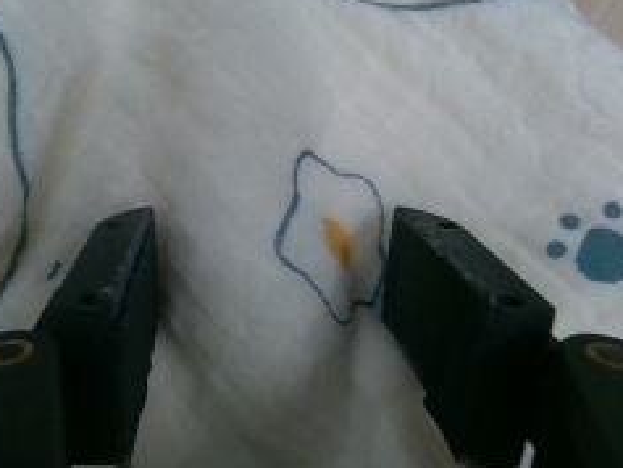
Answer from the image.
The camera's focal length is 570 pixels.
- Find the distance between point column 187, row 387 and the cream cloth near column 219, row 127. Measure in cm. Format: JSON
- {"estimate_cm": 4}
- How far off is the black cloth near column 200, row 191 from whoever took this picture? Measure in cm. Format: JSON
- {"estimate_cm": null}
- Does point column 161, row 395 lie farther from the camera than point column 348, row 74? Format: JSON
- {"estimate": false}
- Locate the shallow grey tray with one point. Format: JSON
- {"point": null}
